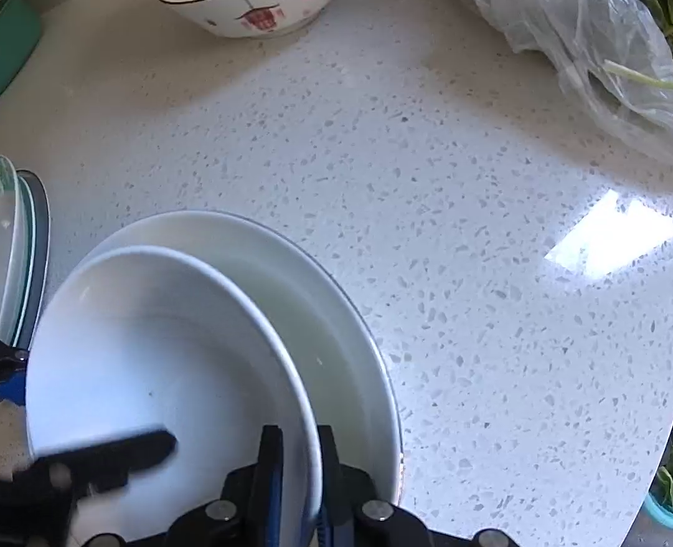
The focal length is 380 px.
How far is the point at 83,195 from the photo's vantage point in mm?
237

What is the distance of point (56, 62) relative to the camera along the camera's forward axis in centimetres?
29.4

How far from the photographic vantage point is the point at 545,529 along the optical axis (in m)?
0.14

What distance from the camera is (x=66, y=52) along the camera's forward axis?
294 mm

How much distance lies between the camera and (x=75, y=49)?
29.1 cm

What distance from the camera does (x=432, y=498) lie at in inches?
6.03
